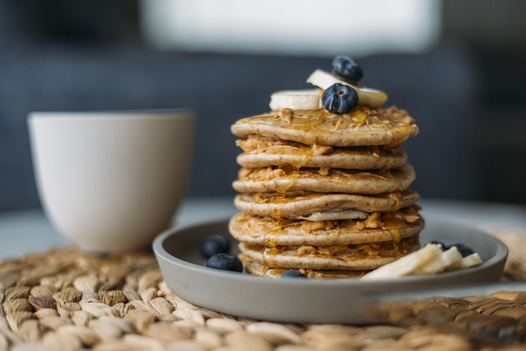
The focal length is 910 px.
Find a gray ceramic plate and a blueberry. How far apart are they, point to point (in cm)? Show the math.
Gray ceramic plate: pixel (314, 291), depth ≈ 36.0 cm
Blueberry: pixel (225, 262), depth ≈ 43.4 cm
Difference across the image ≈ 3.9 cm
Depth difference = 43.4 - 36.0 = 7.4 cm
Total distance = sqrt(difference across the image^2 + depth difference^2) = sqrt(3.9^2 + 7.4^2) = 8.4 cm
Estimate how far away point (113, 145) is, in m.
0.525
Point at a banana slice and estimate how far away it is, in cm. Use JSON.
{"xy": [361, 91], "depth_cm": 43.8}
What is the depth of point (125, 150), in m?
0.527
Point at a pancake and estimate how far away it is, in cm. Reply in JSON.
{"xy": [326, 230], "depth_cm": 41.4}
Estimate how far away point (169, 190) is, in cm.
54.9
